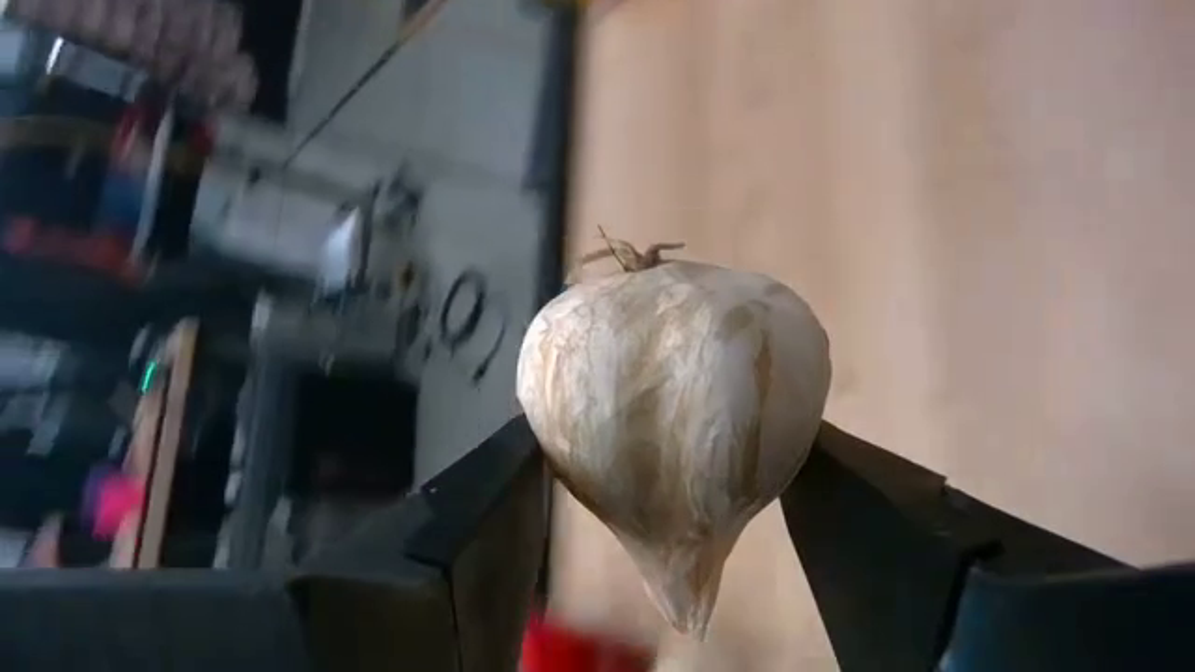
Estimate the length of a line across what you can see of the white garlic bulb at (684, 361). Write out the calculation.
Actual span ≈ 4.2 cm
Opposite edges: (596, 518), (737, 270)
Span in the image = sqrt((737 - 596)^2 + (518 - 270)^2) = 285 px
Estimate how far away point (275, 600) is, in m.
0.034
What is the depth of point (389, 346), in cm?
279.2
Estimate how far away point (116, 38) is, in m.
3.410
